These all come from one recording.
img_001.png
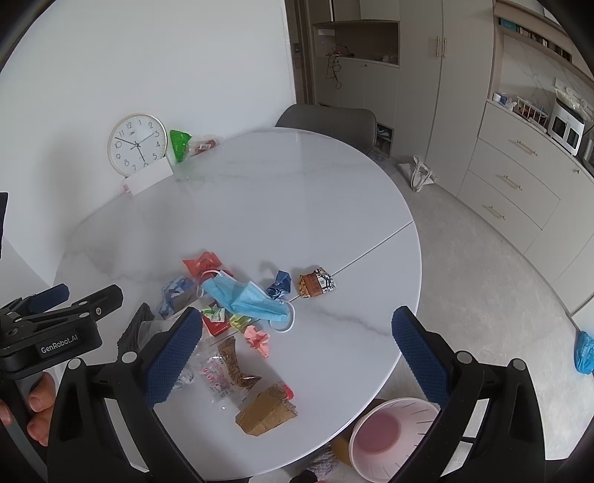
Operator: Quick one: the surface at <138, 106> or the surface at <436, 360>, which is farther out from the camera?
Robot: the surface at <138, 106>
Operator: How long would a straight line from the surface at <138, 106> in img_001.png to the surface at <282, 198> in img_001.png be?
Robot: 682 millimeters
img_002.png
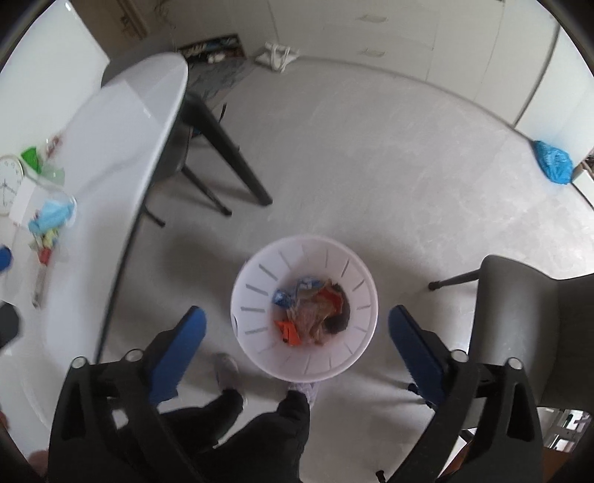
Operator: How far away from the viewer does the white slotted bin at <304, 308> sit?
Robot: 529 millimeters
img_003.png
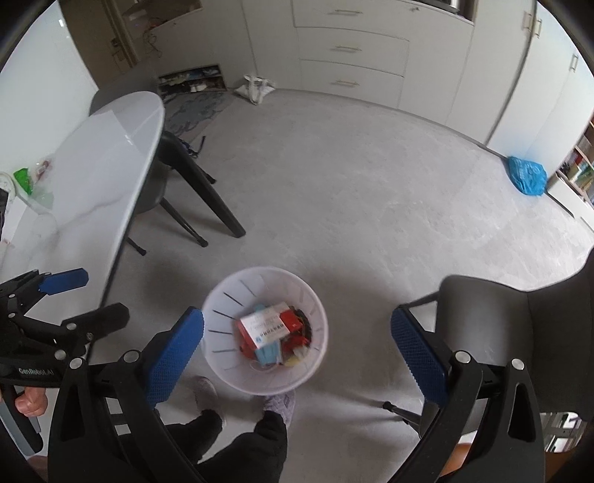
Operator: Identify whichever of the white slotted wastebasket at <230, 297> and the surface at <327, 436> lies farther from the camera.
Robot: the surface at <327, 436>
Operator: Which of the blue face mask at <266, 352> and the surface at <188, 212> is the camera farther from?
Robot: the surface at <188, 212>
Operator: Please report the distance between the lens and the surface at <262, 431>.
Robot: 508 millimeters
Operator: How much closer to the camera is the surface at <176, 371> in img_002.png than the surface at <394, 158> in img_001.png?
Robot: 1958 millimeters
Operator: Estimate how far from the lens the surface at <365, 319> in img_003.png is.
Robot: 884 millimeters
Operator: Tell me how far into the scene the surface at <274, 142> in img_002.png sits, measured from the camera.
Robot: 1181 millimeters
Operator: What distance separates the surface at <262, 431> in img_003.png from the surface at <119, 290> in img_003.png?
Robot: 1115 millimeters
